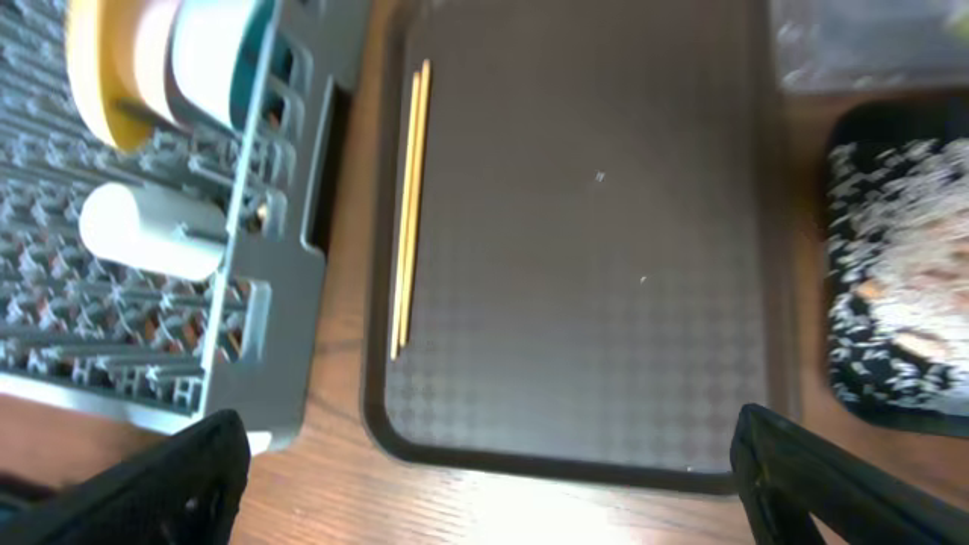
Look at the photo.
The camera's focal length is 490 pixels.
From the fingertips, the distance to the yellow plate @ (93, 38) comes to 418 mm.
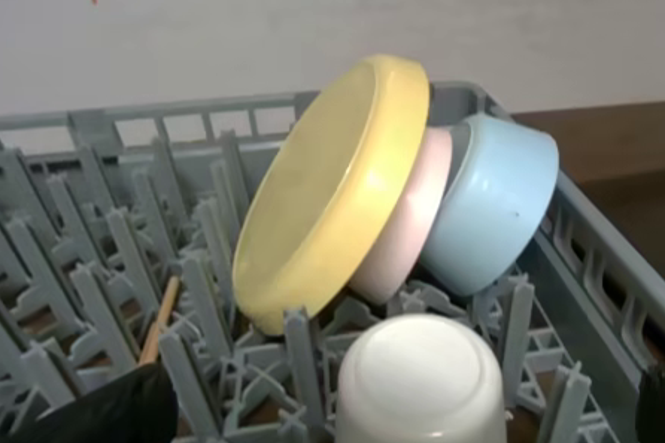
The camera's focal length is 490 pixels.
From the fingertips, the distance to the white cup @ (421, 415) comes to 66 mm.
